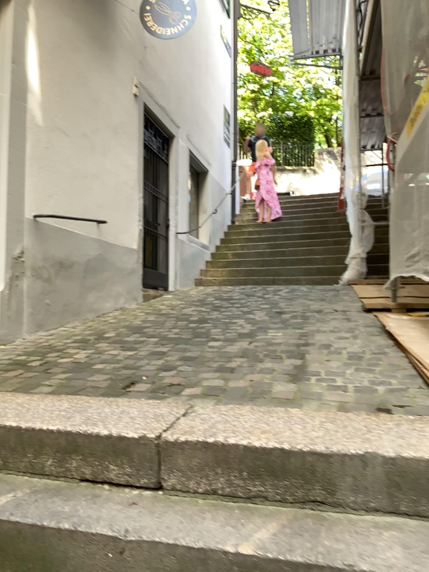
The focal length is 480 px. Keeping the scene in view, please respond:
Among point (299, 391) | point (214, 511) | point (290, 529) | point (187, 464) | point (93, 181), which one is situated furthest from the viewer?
point (93, 181)

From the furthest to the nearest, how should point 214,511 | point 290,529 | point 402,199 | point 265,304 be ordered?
point 265,304 → point 402,199 → point 214,511 → point 290,529

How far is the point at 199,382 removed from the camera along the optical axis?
2.11 metres

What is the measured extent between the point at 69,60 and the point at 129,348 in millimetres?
2602

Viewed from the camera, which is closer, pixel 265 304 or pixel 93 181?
pixel 93 181

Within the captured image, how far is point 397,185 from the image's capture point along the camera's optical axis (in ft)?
11.4

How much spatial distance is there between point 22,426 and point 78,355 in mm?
1111

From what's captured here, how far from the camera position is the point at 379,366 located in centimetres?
222

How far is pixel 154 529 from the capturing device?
123 centimetres

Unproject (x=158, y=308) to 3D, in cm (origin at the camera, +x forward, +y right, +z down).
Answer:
(462, -55, 23)

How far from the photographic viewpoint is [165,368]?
7.77 ft

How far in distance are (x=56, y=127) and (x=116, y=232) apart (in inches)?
48.0

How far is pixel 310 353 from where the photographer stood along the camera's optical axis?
2.56 metres

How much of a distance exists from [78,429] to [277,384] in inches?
32.9

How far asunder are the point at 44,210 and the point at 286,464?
292 cm

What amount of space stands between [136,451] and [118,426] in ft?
0.41

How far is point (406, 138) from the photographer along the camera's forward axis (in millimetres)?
3365

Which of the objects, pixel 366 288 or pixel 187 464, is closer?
pixel 187 464

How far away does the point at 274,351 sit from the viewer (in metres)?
2.66

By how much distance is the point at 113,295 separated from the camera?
185 inches

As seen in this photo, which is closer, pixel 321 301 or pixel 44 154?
pixel 44 154

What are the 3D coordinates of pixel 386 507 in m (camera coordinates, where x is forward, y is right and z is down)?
(1.29, 0.46, 0.60)

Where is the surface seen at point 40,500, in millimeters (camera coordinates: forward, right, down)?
(1418, -517, 638)
